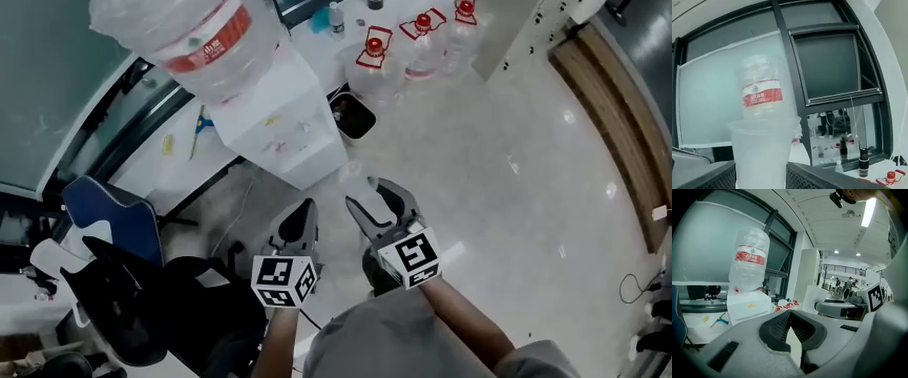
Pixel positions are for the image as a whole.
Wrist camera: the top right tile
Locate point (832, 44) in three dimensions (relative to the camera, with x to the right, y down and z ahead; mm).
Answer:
(513, -595, 1327)

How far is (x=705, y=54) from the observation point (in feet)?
4.196

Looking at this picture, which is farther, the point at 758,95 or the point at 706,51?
the point at 706,51

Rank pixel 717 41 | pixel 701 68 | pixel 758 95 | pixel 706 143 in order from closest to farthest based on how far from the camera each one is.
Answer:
1. pixel 758 95
2. pixel 706 143
3. pixel 701 68
4. pixel 717 41

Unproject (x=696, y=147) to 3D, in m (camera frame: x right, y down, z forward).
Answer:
(-1.175, 0.665, 1.023)

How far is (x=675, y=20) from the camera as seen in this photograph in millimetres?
1022

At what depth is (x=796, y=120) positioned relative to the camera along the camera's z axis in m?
0.532

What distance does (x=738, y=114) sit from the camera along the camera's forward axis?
1116 mm

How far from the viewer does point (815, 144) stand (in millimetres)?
1311

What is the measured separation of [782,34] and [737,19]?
0.877 metres

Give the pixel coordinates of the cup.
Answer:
(759,145)

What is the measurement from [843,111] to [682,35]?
2747mm

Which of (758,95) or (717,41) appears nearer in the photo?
(758,95)

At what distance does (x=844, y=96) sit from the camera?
1071mm

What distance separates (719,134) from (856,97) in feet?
4.916

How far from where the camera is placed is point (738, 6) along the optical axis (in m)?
1.309

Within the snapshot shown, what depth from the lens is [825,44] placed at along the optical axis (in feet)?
4.345

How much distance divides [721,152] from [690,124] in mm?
603
